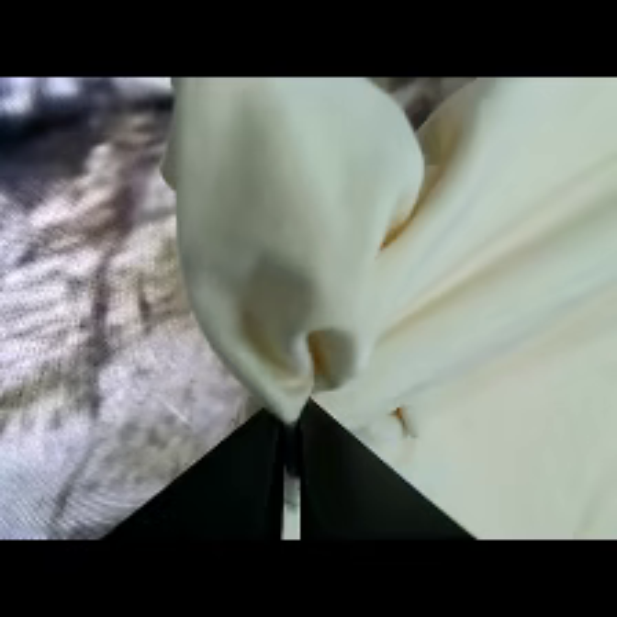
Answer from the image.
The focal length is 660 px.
- In the actual world, pixel (x=72, y=254) is how far from pixel (x=64, y=210) (m)? No need to be exact.
- 0.01 meters
- What is the distance between the camera and pixel (x=37, y=348)?
A) 0.62 meters
B) 0.18 meters
C) 0.33 meters
D) 1.16 meters
- B) 0.18 meters
- Taking 0.3 meters as the threshold, is pixel (x=72, y=254) beyond it from the camera?
A) No
B) Yes
- A) No
- Report the depth value at pixel (x=84, y=227).
A) 0.31 meters
B) 0.17 meters
- B) 0.17 meters
- If you measured straight from pixel (x=28, y=370) to pixel (x=84, y=227) with a ruler, what would you get?
A) 0.01 meters
B) 0.02 meters
C) 0.09 meters
D) 0.04 meters
- D) 0.04 meters
